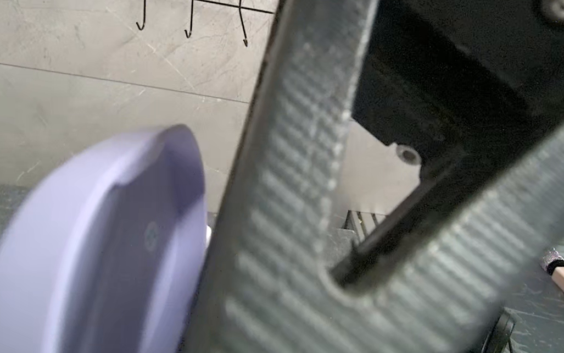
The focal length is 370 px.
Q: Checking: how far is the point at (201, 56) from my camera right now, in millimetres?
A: 607 mm from the camera.
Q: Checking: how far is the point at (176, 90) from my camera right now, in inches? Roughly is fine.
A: Its depth is about 25 in.
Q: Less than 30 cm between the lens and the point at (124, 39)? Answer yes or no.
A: no
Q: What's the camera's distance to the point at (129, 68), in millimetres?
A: The camera is 619 mm from the point at (129, 68).
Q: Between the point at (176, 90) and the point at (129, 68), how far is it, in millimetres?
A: Roughly 84 mm.
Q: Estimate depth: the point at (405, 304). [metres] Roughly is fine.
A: Estimated at 0.04 m.
